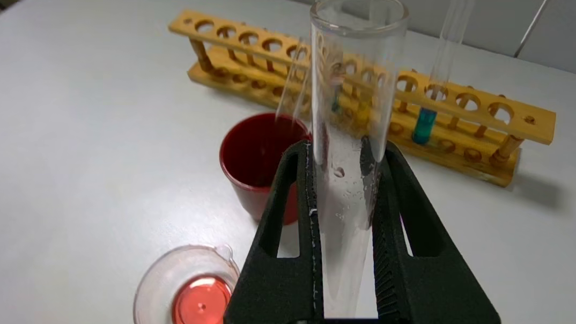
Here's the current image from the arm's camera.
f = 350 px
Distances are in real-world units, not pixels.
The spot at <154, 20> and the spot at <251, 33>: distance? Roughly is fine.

The vector from the spot at <154, 20> to the spot at <251, 33> has a length of 11in.

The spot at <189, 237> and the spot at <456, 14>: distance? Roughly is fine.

The vector from the spot at <189, 237> to the spot at <456, 14> has a length of 12in.

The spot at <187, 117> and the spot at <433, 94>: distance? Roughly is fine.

The vector from the spot at <187, 117> to the spot at <433, 94> has a length of 11in.

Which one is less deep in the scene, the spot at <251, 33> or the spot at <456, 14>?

Comparing the spot at <251, 33> with the spot at <456, 14>, the nearer to the camera is the spot at <456, 14>.

